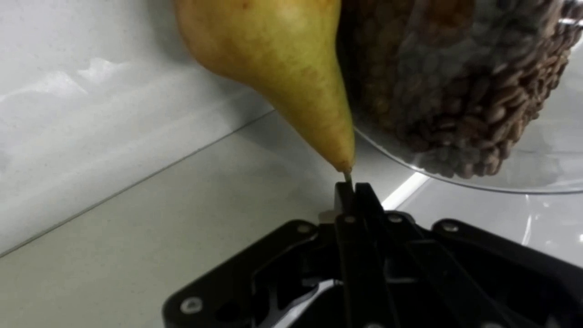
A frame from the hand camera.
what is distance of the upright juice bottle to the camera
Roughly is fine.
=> I don't see the upright juice bottle anywhere in the frame.
